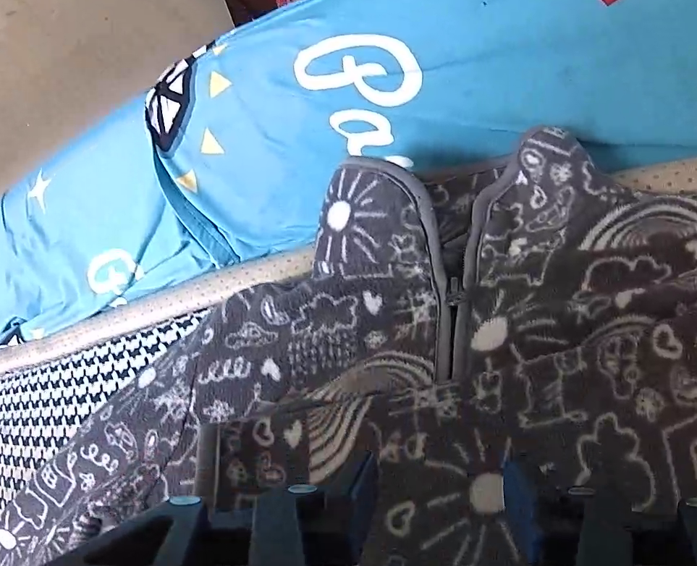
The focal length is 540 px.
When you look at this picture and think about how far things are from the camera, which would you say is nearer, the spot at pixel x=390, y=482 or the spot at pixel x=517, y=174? Between the spot at pixel x=390, y=482 and the spot at pixel x=517, y=174, the one more in the foreground is the spot at pixel x=390, y=482.
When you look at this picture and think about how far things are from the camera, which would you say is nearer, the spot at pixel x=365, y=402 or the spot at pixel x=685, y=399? Between the spot at pixel x=365, y=402 and the spot at pixel x=685, y=399, the one more in the foreground is the spot at pixel x=685, y=399.
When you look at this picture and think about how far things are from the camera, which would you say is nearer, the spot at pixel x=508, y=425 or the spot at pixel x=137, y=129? Between the spot at pixel x=508, y=425 and the spot at pixel x=137, y=129, the one more in the foreground is the spot at pixel x=508, y=425.
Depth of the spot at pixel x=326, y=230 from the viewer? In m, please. The spot at pixel x=326, y=230 is at a depth of 0.286m.
